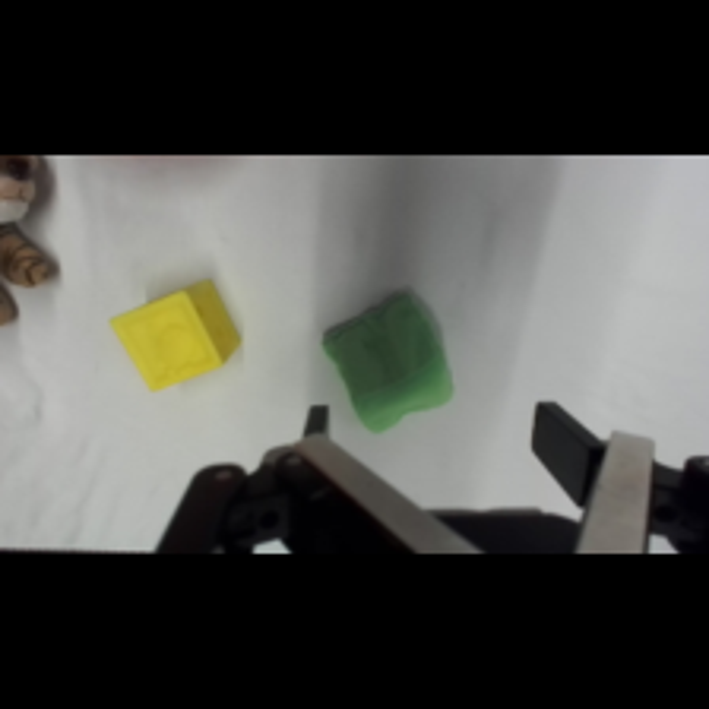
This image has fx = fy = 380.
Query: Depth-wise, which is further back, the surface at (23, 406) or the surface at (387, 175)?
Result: The surface at (23, 406).
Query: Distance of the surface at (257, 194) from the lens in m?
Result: About 0.27 m.
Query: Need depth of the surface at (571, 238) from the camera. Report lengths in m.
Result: About 0.29 m.
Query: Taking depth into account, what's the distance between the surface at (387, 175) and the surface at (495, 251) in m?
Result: About 0.10 m.
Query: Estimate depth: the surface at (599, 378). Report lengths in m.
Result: About 0.33 m.
